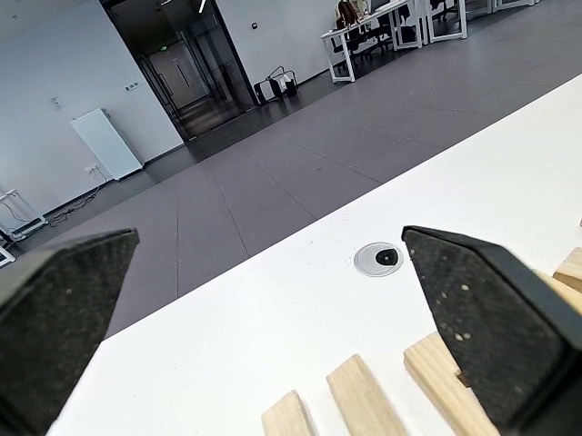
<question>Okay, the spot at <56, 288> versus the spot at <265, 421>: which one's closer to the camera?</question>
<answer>Pretty sure it's the spot at <56, 288>.</answer>
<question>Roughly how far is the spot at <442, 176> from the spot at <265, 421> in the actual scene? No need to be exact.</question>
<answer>Estimated: 45 centimeters.</answer>
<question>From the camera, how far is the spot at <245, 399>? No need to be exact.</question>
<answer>Its depth is about 28 centimeters.</answer>
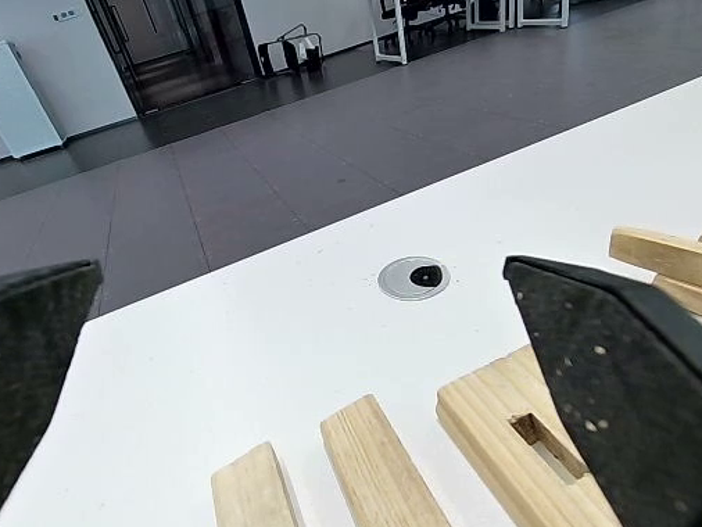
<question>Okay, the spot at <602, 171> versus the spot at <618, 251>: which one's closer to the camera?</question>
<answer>Pretty sure it's the spot at <618, 251>.</answer>
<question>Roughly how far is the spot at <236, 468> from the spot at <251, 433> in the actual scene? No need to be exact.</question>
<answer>Estimated: 4 centimeters.</answer>
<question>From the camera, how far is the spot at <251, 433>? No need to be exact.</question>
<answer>Its depth is about 28 centimeters.</answer>
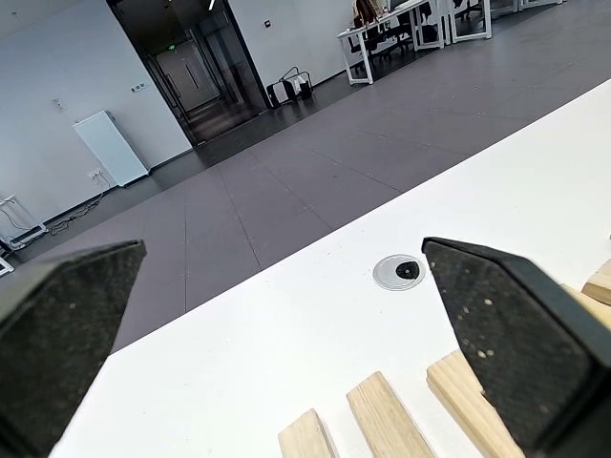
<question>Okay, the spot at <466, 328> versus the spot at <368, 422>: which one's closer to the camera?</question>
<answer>Pretty sure it's the spot at <466, 328>.</answer>
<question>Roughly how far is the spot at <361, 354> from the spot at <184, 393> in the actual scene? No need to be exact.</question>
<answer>Estimated: 22 centimeters.</answer>
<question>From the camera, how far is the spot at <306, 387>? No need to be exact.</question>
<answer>Its depth is about 29 centimeters.</answer>
